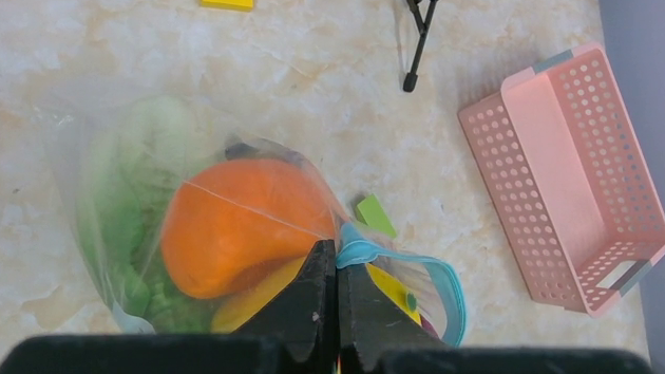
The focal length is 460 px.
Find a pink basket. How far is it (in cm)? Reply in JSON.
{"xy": [550, 134], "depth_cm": 64.5}
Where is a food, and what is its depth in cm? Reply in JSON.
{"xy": [248, 219], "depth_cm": 20.1}
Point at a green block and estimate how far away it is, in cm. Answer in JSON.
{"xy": [369, 212], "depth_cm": 47.9}
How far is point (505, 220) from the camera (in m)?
0.574
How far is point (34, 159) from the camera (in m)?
0.363
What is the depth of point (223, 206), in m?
0.206
